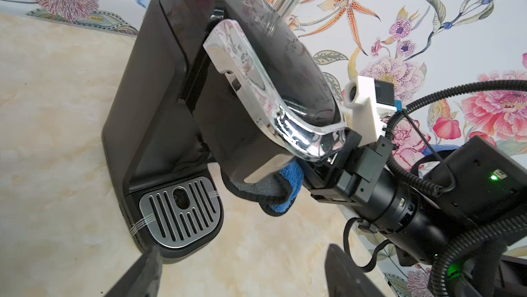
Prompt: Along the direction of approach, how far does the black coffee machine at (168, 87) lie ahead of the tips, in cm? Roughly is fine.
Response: 10 centimetres

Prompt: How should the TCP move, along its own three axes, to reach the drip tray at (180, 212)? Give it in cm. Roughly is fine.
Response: Left by 8 centimetres; down by 12 centimetres; forward by 14 centimetres

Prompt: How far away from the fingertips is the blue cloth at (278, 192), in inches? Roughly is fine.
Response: 5 inches

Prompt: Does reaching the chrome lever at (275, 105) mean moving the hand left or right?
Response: Right

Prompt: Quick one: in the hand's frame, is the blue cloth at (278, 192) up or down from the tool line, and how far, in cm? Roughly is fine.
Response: Down by 6 centimetres

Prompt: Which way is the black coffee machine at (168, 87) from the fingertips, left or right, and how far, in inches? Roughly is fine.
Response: Left by 2 inches

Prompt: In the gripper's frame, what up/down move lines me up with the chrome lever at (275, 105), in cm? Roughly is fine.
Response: Up by 4 centimetres

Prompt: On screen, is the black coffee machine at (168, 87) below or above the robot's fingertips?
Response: Above

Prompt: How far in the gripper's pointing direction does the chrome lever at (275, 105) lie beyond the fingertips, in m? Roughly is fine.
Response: 0.05 metres

